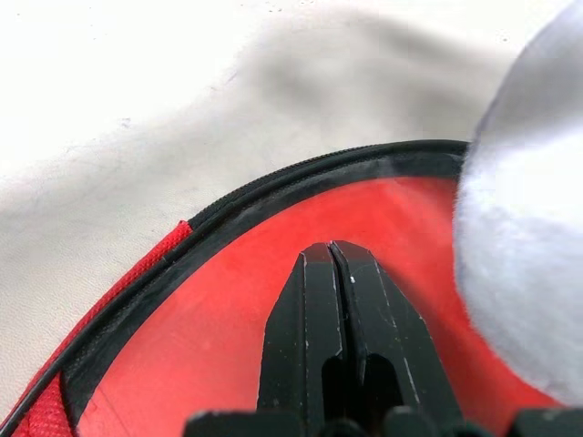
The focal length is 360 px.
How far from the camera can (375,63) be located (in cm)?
17.7

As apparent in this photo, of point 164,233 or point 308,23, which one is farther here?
point 308,23

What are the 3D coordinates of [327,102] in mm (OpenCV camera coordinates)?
(18, -52, 160)

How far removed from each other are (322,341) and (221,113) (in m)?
0.121

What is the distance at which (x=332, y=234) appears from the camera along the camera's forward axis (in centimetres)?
10.9

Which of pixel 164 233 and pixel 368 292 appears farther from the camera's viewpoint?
pixel 164 233

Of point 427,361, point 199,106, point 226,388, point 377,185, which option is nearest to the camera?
point 427,361

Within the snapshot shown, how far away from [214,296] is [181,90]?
0.109 metres

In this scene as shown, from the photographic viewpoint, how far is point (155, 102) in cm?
16.2

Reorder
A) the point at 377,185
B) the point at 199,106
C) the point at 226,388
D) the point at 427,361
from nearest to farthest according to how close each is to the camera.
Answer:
the point at 427,361 < the point at 226,388 < the point at 377,185 < the point at 199,106

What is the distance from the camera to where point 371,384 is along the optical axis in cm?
6.1

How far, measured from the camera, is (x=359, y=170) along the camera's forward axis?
122mm

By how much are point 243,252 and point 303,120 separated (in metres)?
0.073

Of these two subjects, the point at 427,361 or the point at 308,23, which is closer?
the point at 427,361

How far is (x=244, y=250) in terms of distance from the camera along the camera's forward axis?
106mm

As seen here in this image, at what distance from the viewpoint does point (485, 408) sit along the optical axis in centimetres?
7.3

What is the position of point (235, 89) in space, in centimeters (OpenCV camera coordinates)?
(-2.4, -6.0, 16.7)

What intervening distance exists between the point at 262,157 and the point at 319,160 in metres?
0.029

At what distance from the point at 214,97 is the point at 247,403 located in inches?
5.07

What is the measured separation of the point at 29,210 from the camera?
0.420 feet

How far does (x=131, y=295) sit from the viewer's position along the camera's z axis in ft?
0.325

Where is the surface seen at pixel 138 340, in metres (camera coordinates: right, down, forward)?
(-0.039, 0.032, 0.094)

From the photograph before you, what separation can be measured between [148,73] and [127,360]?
0.456 feet
